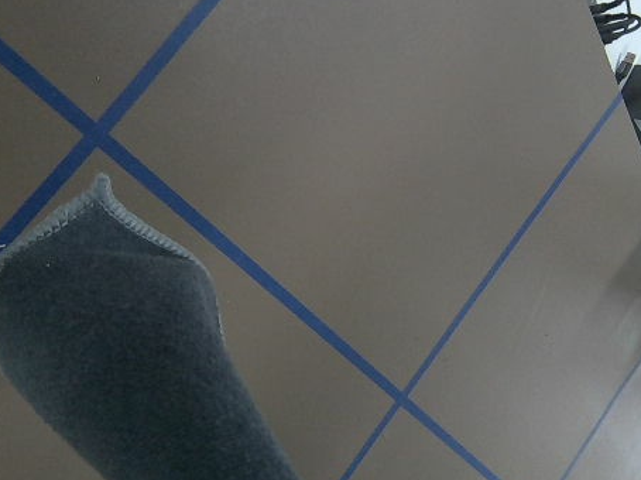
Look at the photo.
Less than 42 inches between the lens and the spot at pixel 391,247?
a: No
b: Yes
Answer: b
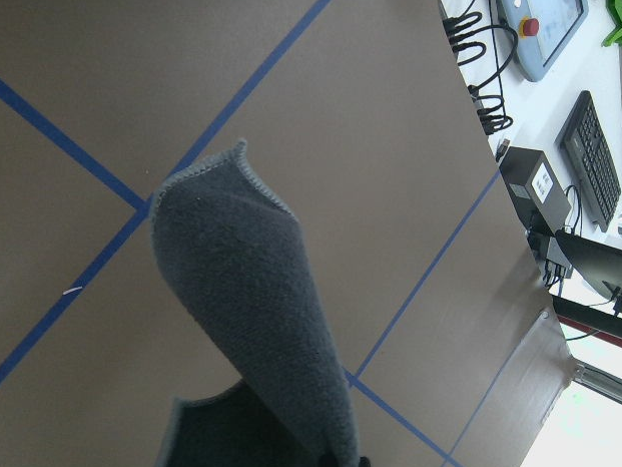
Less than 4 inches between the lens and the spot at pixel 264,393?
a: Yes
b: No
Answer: b
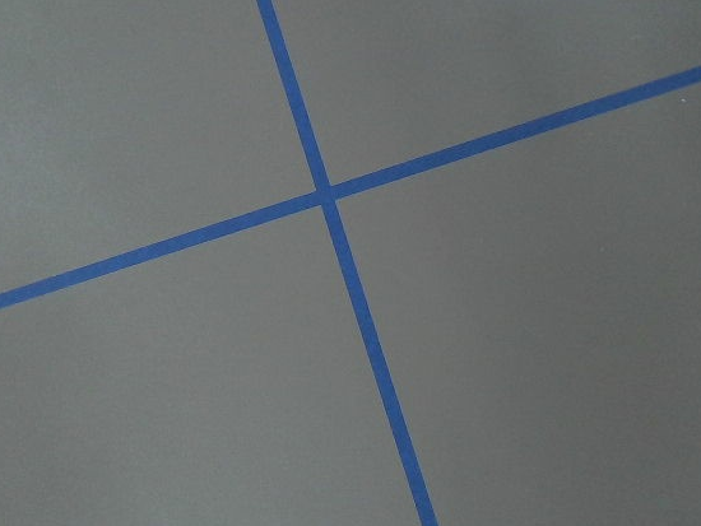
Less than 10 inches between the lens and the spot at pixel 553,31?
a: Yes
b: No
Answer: b
